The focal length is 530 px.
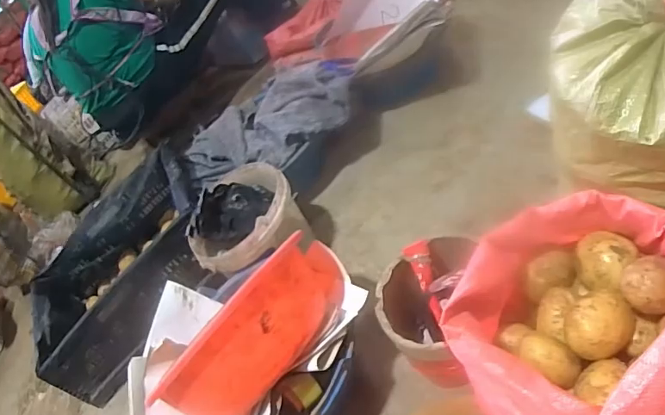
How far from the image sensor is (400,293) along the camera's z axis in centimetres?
83.7

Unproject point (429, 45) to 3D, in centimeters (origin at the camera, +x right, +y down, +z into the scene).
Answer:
(25.6, -48.7, 152.2)

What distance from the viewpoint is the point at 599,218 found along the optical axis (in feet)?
1.76

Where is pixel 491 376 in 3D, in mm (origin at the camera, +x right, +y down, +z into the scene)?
(145, 156, 456)

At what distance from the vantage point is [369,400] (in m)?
0.88

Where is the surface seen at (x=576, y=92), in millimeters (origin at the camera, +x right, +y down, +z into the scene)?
(240, -128, 501)

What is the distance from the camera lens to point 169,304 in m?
0.96

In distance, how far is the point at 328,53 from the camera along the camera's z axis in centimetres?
145.2

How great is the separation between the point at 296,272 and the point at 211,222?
1.231ft

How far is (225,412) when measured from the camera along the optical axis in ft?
2.37

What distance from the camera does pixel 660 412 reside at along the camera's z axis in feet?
1.15

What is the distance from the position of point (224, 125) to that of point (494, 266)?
1.04 m

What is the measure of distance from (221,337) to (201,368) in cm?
5.7

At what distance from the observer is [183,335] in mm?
965

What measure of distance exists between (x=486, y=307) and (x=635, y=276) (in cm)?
15.9

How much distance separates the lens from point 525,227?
0.55 meters
